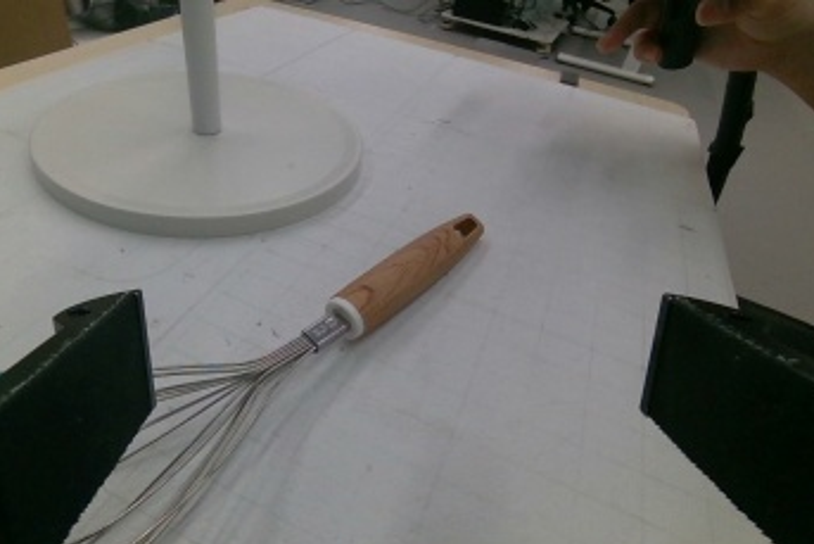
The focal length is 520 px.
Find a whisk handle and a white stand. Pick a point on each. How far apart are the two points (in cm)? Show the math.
Whisk handle: at (378, 293), depth ~ 22.9 cm
White stand: at (138, 160), depth ~ 30.7 cm
Difference in the image plane ~ 15.9 cm
Depth difference = 30.7 - 22.9 = 7.8 cm
Distance = sqrt(difference in the image plane**2 + depth difference**2) = sqrt(15.9**2 + 7.8**2) = 17.7 cm
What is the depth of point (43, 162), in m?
0.29
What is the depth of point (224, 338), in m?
0.22
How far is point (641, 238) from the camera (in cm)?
33.2
